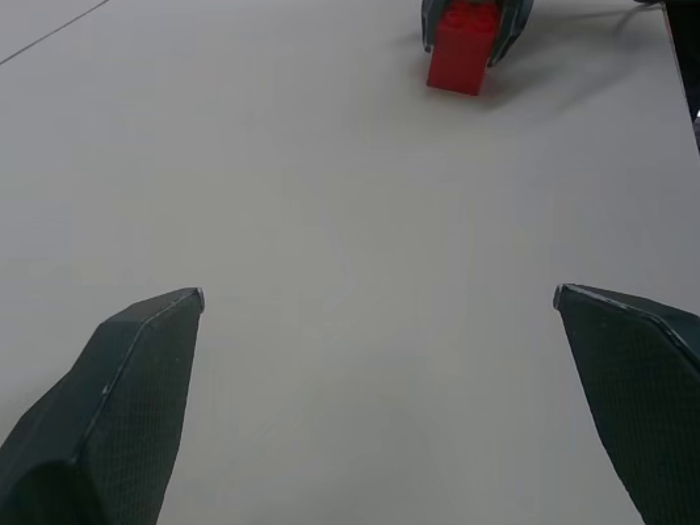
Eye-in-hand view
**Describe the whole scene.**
Two dark gripper fingers reach in from the lower left and lower right over a mostly bare, pale surface. Near the top edge, a red studded brick sits between the dark tips of another gripper. A thin dark line crosses the top left corner, and a dark area shows at the right edge.

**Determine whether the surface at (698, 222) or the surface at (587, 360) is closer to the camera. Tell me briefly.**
The nearer one is the surface at (587, 360).

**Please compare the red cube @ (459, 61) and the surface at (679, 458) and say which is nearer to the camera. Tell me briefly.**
The surface at (679, 458) is in front.

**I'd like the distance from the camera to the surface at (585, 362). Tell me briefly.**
Its depth is about 0.09 m.

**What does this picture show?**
A wrist-camera view of an open dark gripper above a pale surface, with a red brick held between another gripper's tips at the top.

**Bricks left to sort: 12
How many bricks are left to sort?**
There are 12 bricks left to sort.

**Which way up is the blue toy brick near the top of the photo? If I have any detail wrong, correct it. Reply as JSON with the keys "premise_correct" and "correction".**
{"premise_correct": false, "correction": "The toy brick near the top is red, not blue."}

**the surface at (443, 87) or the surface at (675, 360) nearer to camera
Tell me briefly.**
The surface at (675, 360) sits closer.

